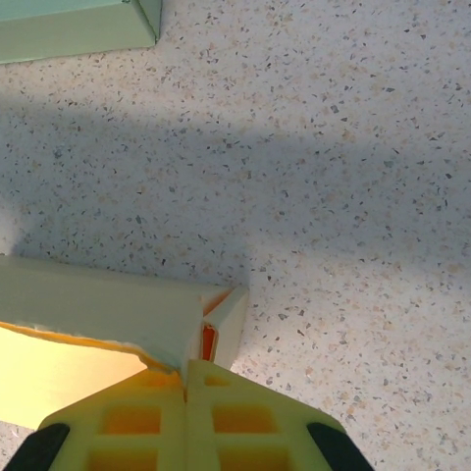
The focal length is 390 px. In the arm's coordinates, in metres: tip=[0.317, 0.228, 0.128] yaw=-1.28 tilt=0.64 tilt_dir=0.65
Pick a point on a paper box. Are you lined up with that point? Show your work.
Paper box: pixel (8, 339)
Spot straight below the gripper: (241, 331)
Error right in the image ≈ -0.050 m
Error up in the image ≈ 0.010 m (measured in the arm's xy plane; from this camera angle, the point appears below the landing spot)
Image right, in the arm's axes = (cos(yaw), sin(yaw)) = (cos(-1.28), sin(-1.28)) = (0.287, -0.958)
Image up, in the arm's axes = (-sin(yaw), cos(yaw)) = (0.958, 0.287)
Move = error right × image right + error up × image up = -0.050 × (0.287, -0.958) + 0.010 × (0.958, 0.287) = (-0.005, 0.051) m
Target = tip + move = (0.317, 0.228) + (-0.005, 0.051) = (0.312, 0.279) m
Distance to move = √((-0.005)² + 0.051²) = 0.051 m
Lined up (within 0.02 m)? 0.051 ≥ 0.02, so no
